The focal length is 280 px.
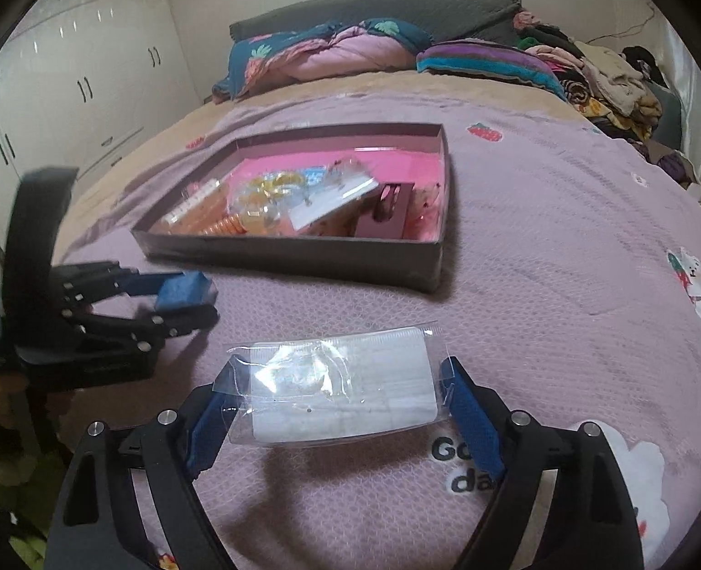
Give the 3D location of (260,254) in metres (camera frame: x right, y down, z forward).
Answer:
(-0.063, -0.021, 0.188)

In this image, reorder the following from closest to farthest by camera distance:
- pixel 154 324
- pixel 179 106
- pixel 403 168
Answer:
pixel 154 324 → pixel 403 168 → pixel 179 106

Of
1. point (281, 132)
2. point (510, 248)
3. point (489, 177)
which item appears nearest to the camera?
point (510, 248)

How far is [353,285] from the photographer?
7.11 inches

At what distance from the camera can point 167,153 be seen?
2.161ft

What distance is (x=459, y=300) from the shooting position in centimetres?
16.3

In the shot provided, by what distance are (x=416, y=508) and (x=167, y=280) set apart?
0.728 ft

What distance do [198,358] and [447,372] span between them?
0.150 m

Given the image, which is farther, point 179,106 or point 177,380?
point 179,106

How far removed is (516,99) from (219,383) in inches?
34.44

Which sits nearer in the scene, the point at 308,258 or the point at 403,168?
the point at 308,258

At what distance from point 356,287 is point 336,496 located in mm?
123

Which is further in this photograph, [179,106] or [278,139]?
[179,106]

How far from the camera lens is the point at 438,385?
98 millimetres

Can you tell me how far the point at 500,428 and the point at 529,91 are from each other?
3.556 ft

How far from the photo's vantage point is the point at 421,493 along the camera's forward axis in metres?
0.098

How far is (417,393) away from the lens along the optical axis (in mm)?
96

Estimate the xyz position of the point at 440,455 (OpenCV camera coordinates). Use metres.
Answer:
(0.042, 0.079, 0.108)

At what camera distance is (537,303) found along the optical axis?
0.149 metres

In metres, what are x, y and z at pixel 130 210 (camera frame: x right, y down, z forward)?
(-0.384, -0.131, 0.367)

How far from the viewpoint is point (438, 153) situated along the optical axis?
0.991ft

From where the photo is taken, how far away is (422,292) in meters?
0.170

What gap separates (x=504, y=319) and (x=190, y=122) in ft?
4.755
